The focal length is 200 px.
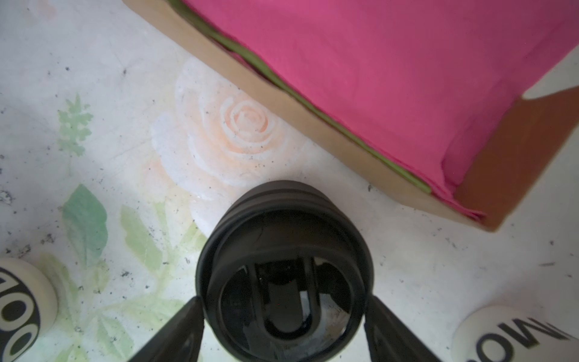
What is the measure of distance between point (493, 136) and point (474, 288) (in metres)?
0.105

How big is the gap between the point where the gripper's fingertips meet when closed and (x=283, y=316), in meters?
0.006

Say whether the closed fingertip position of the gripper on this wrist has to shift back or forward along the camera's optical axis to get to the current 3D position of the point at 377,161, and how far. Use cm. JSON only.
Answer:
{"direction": "back", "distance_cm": 1.7}

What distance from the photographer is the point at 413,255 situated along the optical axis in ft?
0.462

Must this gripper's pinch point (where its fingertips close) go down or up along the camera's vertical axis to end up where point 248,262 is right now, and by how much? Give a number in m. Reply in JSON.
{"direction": "up", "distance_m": 0.023}

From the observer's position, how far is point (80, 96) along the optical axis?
130mm

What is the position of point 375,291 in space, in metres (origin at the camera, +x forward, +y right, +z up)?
(0.145, 0.066, -0.068)

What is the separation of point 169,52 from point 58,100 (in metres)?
0.079

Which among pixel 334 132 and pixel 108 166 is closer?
pixel 334 132

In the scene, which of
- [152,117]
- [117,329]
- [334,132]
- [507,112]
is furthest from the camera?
[117,329]

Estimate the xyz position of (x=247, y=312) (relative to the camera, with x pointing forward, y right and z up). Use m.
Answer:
(0.092, -0.017, -0.052)

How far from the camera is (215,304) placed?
89 millimetres

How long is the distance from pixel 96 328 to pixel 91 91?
0.158 metres

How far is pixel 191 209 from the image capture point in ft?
0.456

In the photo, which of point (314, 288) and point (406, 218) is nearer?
point (314, 288)

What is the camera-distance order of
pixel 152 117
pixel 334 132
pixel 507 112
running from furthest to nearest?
pixel 152 117 → pixel 507 112 → pixel 334 132

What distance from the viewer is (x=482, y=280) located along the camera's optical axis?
0.142 meters

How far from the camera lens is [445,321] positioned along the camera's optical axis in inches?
5.77

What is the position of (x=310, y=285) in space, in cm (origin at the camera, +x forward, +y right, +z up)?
(8.7, 1.1, -3.8)

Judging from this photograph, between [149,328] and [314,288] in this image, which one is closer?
[314,288]

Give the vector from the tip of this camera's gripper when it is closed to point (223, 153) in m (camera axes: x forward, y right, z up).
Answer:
(0.038, -0.041, 0.072)

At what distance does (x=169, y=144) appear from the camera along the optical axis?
13.3 centimetres

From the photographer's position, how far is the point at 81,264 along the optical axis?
145mm

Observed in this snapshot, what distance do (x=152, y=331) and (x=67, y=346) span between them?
0.224ft

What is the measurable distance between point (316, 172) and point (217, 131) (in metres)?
0.069

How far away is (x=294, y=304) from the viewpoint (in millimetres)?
88

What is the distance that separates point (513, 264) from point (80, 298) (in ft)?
1.018
